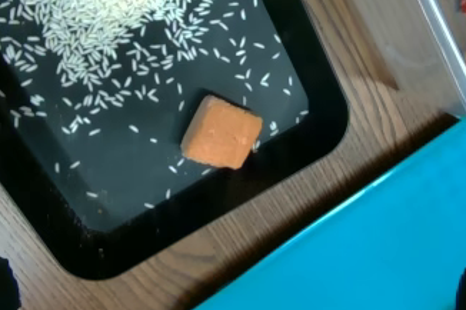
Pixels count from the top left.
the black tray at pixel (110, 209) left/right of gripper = left
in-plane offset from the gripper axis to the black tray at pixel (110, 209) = left: 3.1 inches, then down: 4.2 inches
